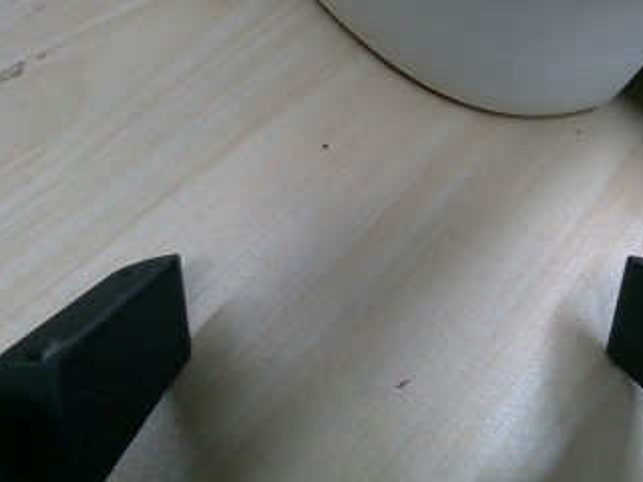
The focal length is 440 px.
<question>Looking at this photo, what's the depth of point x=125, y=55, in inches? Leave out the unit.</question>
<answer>5.7</answer>
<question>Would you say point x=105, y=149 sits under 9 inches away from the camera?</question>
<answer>yes</answer>
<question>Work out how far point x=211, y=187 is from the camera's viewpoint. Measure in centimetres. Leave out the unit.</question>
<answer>11.8</answer>
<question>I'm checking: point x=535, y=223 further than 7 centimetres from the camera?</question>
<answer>yes</answer>
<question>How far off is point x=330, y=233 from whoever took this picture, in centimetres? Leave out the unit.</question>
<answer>10.9</answer>
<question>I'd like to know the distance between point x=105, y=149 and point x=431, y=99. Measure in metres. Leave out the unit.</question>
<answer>0.095</answer>
